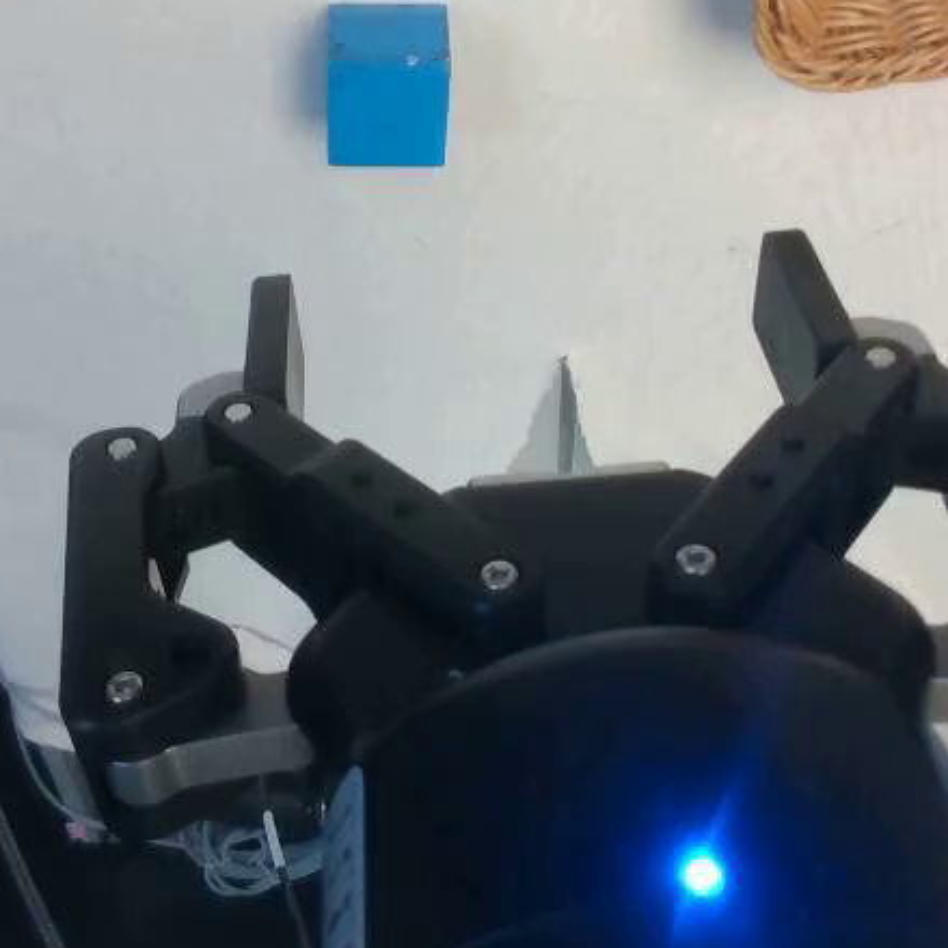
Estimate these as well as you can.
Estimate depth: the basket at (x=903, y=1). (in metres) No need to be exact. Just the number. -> 0.52
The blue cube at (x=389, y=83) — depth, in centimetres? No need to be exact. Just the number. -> 53
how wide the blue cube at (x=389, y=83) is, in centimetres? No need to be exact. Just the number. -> 5
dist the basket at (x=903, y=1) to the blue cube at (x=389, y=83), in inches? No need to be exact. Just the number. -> 8
